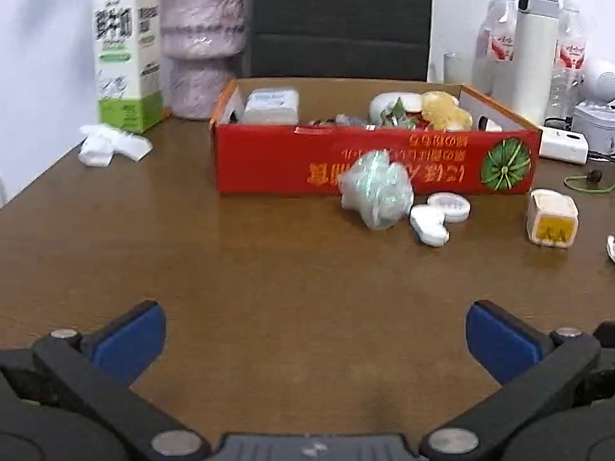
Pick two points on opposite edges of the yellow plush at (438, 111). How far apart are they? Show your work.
True size ≈ 5.6 cm
Opposite edges: (422, 111), (467, 111)
Apparent size = 467 - 422 = 45 px
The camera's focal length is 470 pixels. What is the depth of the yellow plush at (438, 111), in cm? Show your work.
Distance = focal length · true size / apparent size = 470 · 5.6 / 45 = 58.5 cm
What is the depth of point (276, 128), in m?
0.413
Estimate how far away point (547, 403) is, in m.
0.067
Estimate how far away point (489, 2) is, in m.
0.712
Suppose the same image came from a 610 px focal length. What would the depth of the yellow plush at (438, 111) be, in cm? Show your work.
Distance = focal length · true size / apparent size = 610 · 5.6 / 45 = 75.9 cm
